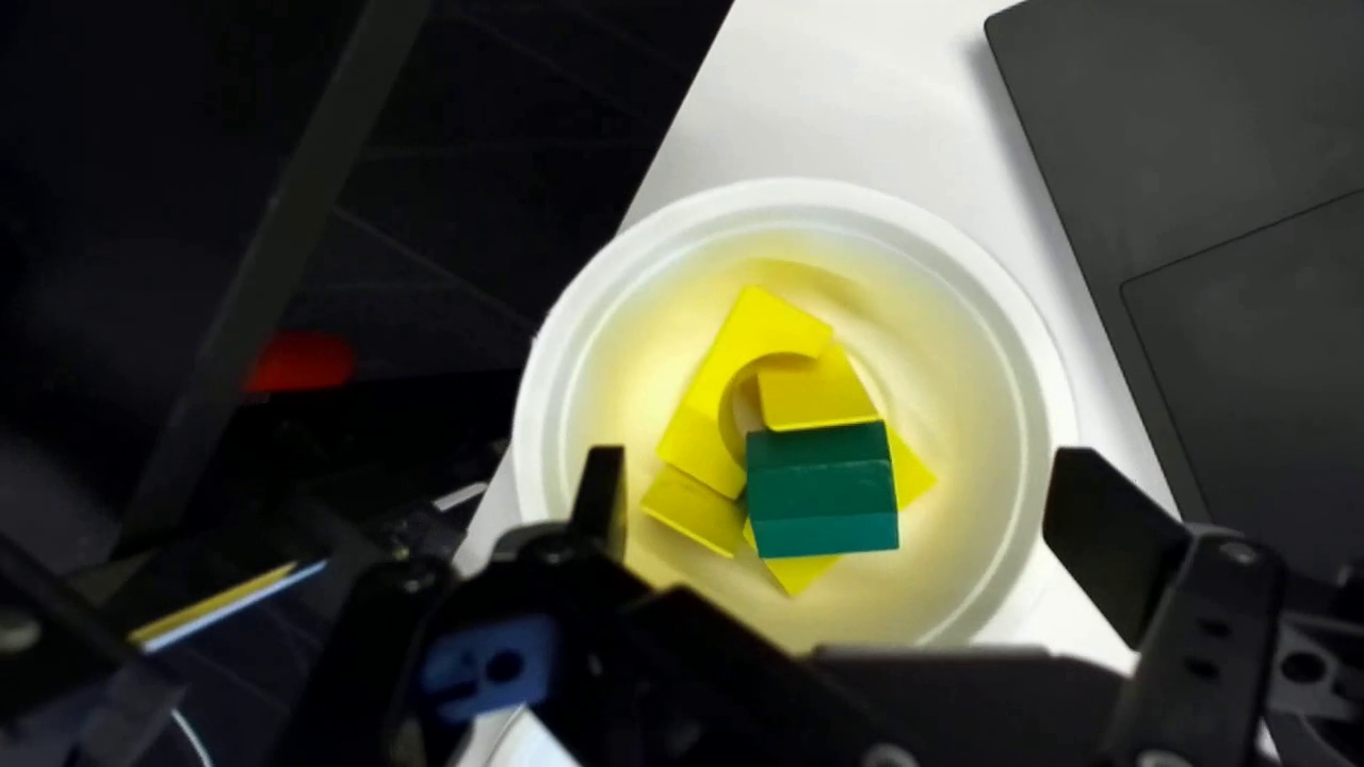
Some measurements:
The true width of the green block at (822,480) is 4 centimetres.
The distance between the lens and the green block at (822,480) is 22 centimetres.
